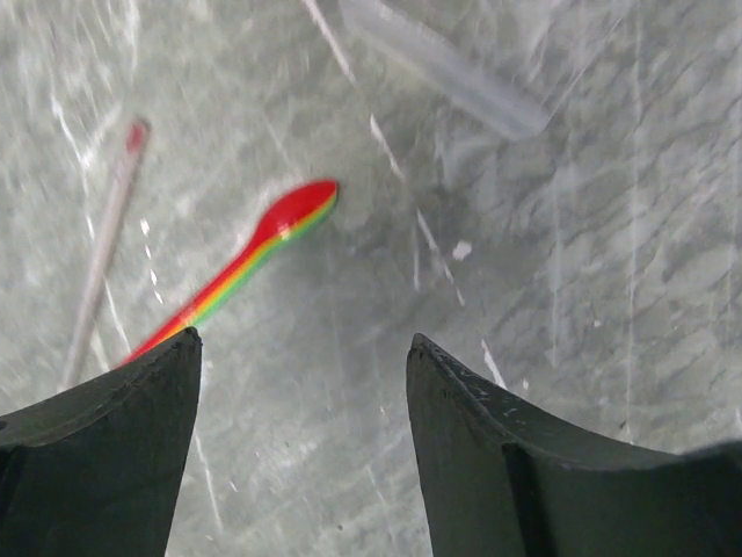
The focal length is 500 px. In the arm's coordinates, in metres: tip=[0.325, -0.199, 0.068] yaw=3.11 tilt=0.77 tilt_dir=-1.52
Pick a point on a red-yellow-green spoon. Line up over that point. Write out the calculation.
Red-yellow-green spoon: at (303, 205)
Where the gripper would land: (320, 307)
Error right in the picture ~ -0.006 m
Error up in the picture ~ 0.041 m
Picture right, in the arm's axes = (cos(yaw), sin(yaw)) = (cos(3.11), sin(3.11)) = (-1.000, 0.032)
Picture up, in the arm's axes = (-sin(yaw), cos(yaw)) = (-0.032, -1.000)
Move = error right * picture right + error up * picture up = -0.006 * (-1.000, 0.032) + 0.041 * (-0.032, -1.000) = (0.005, -0.041) m
Target = tip + move = (0.325, -0.199) + (0.005, -0.041) = (0.330, -0.240) m
Length of the move = sqrt(0.005**2 + (-0.041)**2) = 0.041 m
Already lined up (within 0.02 m)? 0.041 >= 0.02, so no
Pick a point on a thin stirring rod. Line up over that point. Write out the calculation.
Thin stirring rod: at (125, 168)
Where the gripper would land: (320, 307)
Error right in the picture ~ -0.079 m
Error up in the picture ~ 0.055 m
Picture right, in the arm's axes = (cos(yaw), sin(yaw)) = (cos(3.11), sin(3.11)) = (-1.000, 0.032)
Picture up, in the arm's axes = (-sin(yaw), cos(yaw)) = (-0.032, -1.000)
Move = error right * picture right + error up * picture up = -0.079 * (-1.000, 0.032) + 0.055 * (-0.032, -1.000) = (0.077, -0.058) m
Target = tip + move = (0.325, -0.199) + (0.077, -0.058) = (0.402, -0.257) m
Length of the move = sqrt(0.077**2 + (-0.058)**2) = 0.096 m
Already lined up (within 0.02 m)? 0.096 >= 0.02, so no
